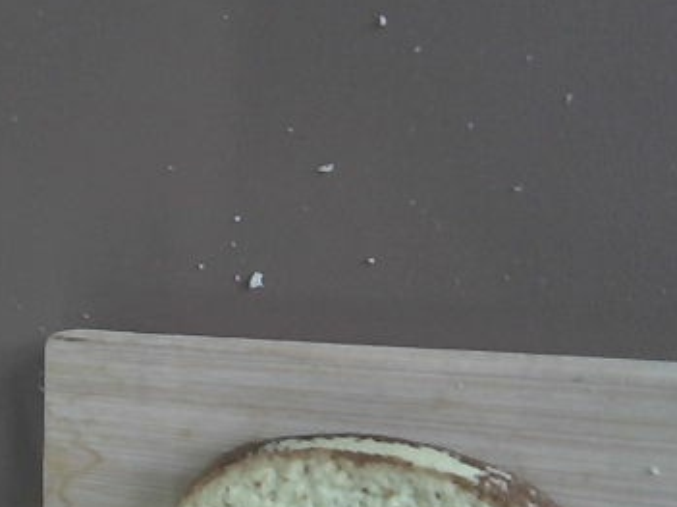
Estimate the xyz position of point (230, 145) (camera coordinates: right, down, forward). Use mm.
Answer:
(-31, -31, 253)

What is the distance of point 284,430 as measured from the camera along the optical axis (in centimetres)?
23.1

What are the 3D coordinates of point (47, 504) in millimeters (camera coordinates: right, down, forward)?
(-84, 72, 246)

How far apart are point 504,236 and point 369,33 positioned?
0.07 m

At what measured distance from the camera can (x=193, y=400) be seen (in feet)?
0.78

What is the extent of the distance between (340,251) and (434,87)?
49 millimetres

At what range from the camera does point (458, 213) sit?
23.6cm

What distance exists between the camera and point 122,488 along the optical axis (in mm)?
241

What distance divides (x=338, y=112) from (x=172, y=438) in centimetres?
9.9

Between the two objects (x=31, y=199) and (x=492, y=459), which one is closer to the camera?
(x=492, y=459)

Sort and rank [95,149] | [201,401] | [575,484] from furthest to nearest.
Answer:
1. [95,149]
2. [201,401]
3. [575,484]

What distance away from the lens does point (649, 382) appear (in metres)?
0.21

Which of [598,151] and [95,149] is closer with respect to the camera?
[598,151]

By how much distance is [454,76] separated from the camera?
0.24 m

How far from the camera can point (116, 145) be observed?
26.3 centimetres

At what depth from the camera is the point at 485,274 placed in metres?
0.23

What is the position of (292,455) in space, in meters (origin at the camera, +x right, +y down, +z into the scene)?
(-0.011, 0.048, 0.211)

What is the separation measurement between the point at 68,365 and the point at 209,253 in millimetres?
51

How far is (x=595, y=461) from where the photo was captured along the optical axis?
0.21 meters

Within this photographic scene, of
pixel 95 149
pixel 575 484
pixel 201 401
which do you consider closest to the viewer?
pixel 575 484

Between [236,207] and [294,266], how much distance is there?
2.4 centimetres

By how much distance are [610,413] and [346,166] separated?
92mm

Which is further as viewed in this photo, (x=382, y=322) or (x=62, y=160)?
(x=62, y=160)
